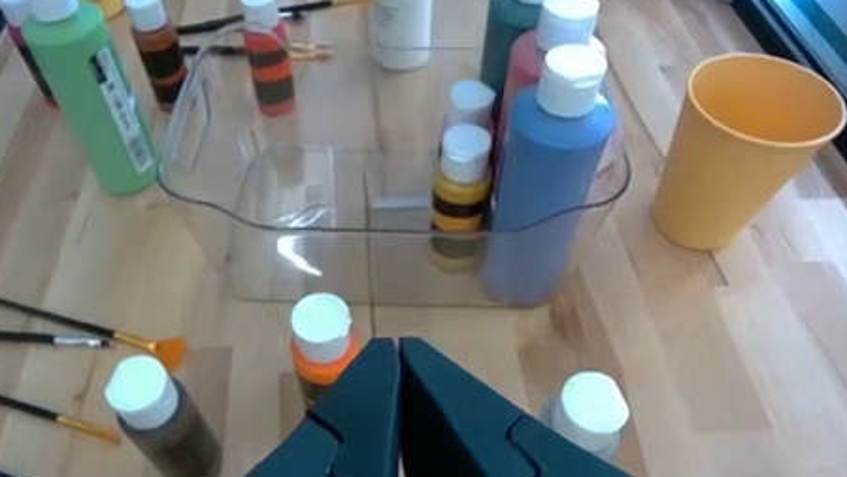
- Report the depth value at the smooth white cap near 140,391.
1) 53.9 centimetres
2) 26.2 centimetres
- 2
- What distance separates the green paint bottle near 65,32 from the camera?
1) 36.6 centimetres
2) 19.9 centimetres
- 1
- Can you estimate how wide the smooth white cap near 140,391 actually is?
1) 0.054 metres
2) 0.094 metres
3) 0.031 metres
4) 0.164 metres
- 3
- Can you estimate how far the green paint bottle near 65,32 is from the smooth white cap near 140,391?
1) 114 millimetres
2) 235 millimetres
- 2
